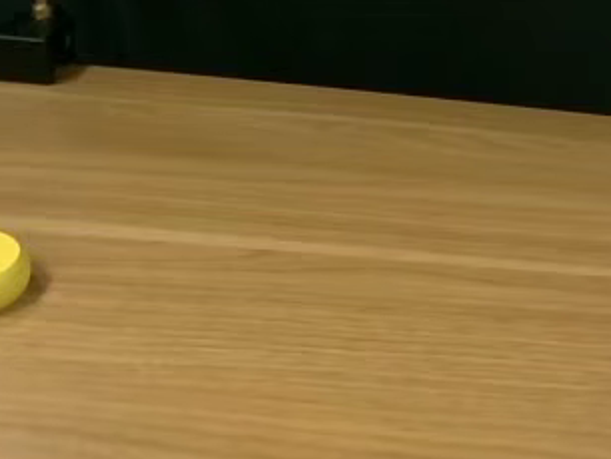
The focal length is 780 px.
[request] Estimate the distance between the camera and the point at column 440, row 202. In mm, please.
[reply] 474mm from the camera.
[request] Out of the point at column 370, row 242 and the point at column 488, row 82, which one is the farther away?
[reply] The point at column 488, row 82, it's more distant.
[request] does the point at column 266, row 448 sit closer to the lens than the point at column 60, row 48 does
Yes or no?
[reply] yes
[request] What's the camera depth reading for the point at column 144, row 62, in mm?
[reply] I'd say 733mm.
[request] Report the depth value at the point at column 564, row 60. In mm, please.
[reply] Its depth is about 698mm.
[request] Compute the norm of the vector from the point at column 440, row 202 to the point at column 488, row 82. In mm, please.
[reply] About 283mm, straight-line.
